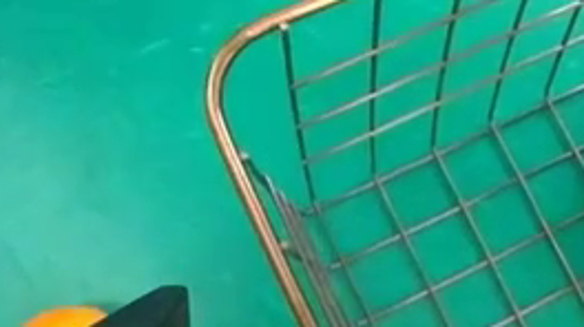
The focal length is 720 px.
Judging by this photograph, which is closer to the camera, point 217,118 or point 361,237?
point 217,118

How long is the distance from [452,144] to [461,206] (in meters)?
0.027

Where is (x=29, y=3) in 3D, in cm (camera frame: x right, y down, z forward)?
(-11.4, -7.0, 32.8)

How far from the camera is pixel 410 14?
32.5cm

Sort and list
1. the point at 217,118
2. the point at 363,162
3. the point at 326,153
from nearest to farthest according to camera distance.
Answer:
the point at 217,118
the point at 326,153
the point at 363,162

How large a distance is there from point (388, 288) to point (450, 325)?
30mm

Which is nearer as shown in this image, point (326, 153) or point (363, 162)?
point (326, 153)

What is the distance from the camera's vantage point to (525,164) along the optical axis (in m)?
0.308

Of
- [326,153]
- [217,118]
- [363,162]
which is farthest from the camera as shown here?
[363,162]

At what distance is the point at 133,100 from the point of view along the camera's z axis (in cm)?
31.6

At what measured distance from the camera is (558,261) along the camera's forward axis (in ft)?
0.972

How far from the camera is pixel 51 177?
1.010 feet

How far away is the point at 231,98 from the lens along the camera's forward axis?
0.316m

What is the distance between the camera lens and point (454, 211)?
0.301m

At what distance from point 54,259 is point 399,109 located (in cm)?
15.8

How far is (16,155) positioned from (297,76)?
0.123m

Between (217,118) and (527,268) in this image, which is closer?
(217,118)

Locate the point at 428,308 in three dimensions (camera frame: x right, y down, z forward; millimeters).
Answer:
(57, 60, 292)

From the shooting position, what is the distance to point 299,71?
31.9cm

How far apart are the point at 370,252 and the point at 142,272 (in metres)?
0.094

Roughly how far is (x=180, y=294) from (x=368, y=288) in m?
0.199

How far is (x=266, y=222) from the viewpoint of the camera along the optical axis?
0.577ft

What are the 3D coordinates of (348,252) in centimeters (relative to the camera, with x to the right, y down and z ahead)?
(2.4, 3.8, 29.9)
